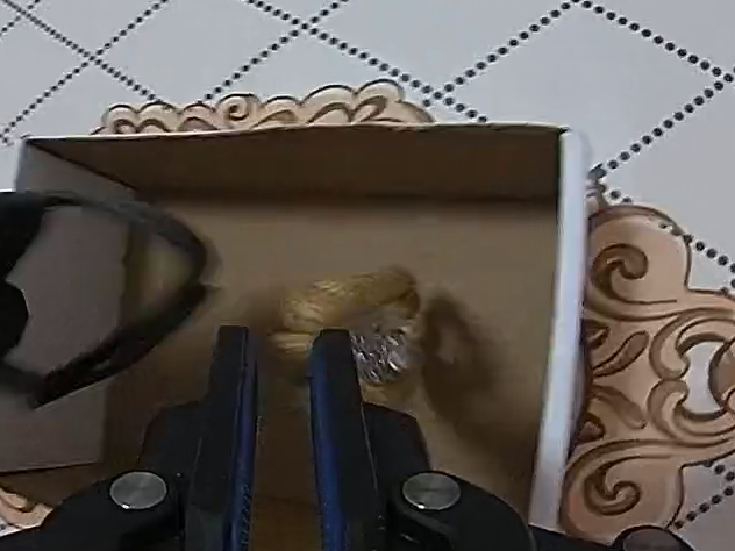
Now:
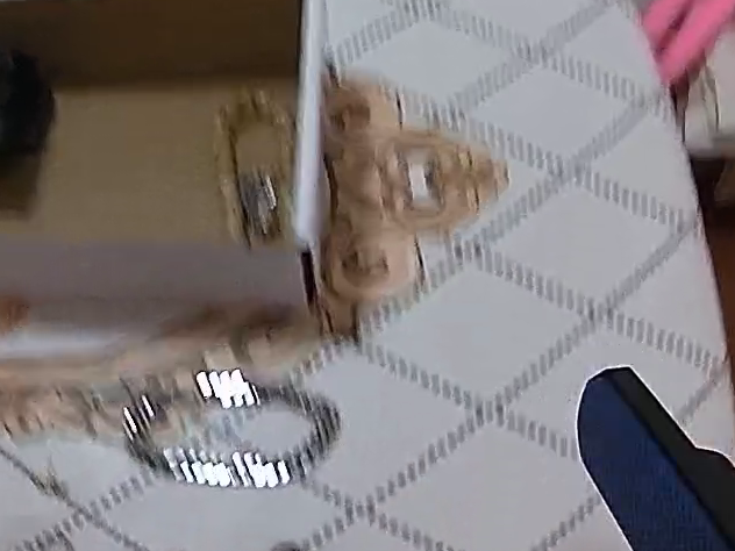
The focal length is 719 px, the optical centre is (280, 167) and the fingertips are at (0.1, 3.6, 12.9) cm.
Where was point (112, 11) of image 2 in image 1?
[291, 143]
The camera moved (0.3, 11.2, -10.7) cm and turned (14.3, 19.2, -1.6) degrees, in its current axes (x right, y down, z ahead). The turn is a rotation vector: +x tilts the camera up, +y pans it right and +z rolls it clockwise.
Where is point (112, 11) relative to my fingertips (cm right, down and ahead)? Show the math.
Same point in image 1: (291, 143)
Lens distortion: small
Without the rotation = (291, 143) rotated by (-14.3, -19.2, 1.6) degrees = (36, 327)
Parallax in y = 327 - 11 = 316 px
Pixels from centre = 327 - 167 = 160 px
Depth = (focal length · move down - pixels from centre · move ahead) / parallax = (719 · 11.2 - 160 · (-10.7)) / 316 = (8052.8 - (-1712)) / 316 = 9764.8 / 316 = 30.9 cm
Right of the camera ≈ -7.5 cm
Down from the camera ≈ -7.0 cm
From the fingertips = (right, down, depth) - fingertips = (-7.5, -7.0, 30.9) - (0.1, 3.6, 12.9) = (-7.6, -10.6, 18.0) cm
Is that point where the fingertips would close? no
